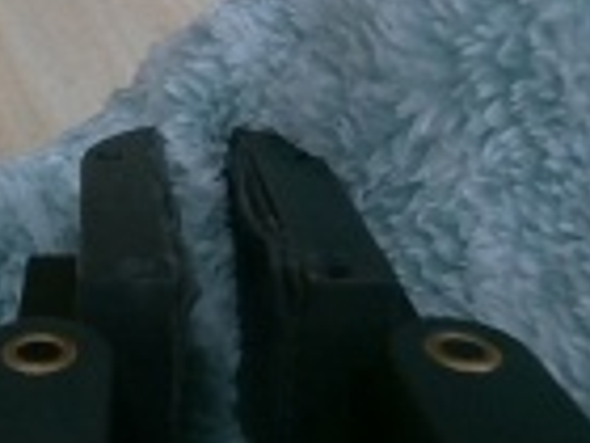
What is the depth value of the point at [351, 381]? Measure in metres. Around 0.081 m.
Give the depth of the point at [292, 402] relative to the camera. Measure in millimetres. Around 80 mm.
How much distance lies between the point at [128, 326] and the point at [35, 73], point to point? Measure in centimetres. Around 6.7 cm.
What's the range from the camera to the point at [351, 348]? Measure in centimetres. Around 8.0 cm.
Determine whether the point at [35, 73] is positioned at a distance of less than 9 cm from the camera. No.
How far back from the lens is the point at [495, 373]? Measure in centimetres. Around 7.5 cm.
